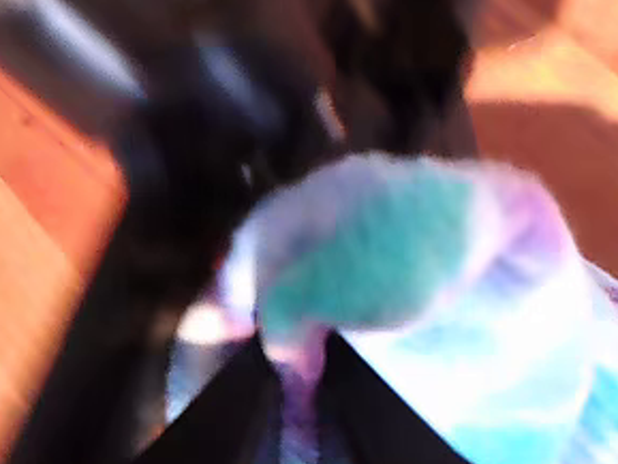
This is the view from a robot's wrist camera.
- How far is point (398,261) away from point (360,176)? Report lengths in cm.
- ~1.2 cm.
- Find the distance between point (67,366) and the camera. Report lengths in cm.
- ~11.8 cm.
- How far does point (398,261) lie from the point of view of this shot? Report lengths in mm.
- ~126 mm.
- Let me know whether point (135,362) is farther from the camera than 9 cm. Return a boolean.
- True
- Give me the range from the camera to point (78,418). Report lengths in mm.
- ~115 mm.
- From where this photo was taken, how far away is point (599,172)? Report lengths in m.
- ~0.245 m.
